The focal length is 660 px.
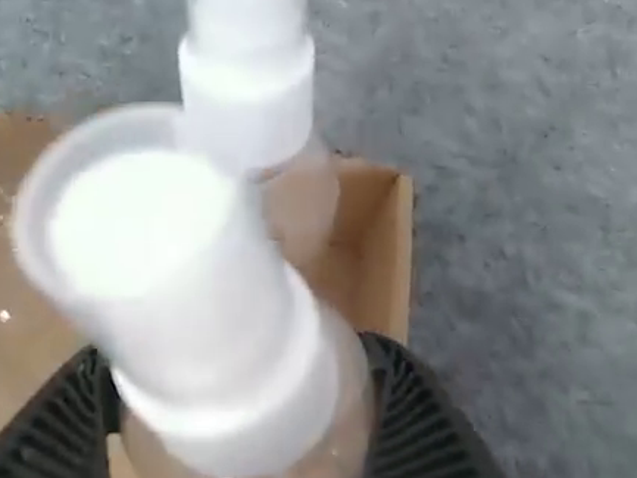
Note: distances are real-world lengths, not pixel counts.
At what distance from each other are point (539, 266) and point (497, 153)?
0.050m

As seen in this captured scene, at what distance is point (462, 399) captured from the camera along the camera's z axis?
23.2cm

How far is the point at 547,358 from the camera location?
239mm

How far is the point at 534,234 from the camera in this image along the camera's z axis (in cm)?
25.9

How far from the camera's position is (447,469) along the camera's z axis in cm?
9.6

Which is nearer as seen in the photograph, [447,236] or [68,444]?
[68,444]

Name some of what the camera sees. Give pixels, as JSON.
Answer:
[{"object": "cardboard box", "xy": [380, 244]}, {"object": "clear bottle", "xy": [234, 465]}]

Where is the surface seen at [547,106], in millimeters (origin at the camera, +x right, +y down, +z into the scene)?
(95, -55, 285)

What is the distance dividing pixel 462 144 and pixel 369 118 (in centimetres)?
3.9

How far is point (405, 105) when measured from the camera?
0.284 meters

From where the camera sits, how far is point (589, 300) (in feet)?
0.817

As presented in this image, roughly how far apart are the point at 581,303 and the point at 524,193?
0.048m

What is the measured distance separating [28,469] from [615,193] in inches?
9.56

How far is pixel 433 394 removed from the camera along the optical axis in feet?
0.371

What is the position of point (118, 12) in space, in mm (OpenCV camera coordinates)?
(-92, -104, 302)

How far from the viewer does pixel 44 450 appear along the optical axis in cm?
9.5

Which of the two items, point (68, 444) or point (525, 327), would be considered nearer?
point (68, 444)
